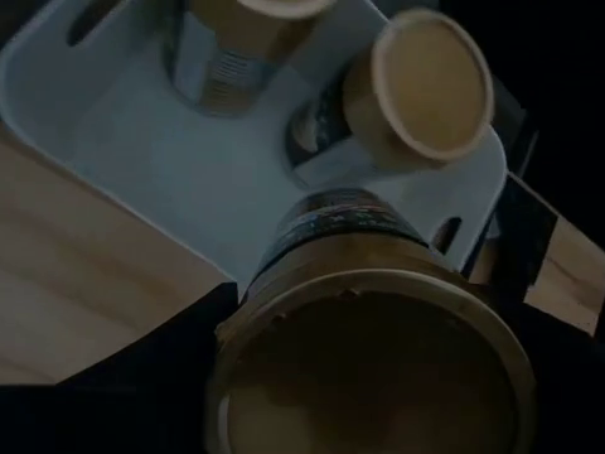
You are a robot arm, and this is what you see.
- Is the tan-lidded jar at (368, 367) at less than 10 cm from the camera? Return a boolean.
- true
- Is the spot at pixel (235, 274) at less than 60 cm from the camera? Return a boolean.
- true
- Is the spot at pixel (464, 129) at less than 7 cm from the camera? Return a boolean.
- false
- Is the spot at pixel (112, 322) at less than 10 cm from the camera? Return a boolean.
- false
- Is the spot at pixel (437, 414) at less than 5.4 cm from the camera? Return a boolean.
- false
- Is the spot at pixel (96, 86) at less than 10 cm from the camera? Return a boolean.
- false
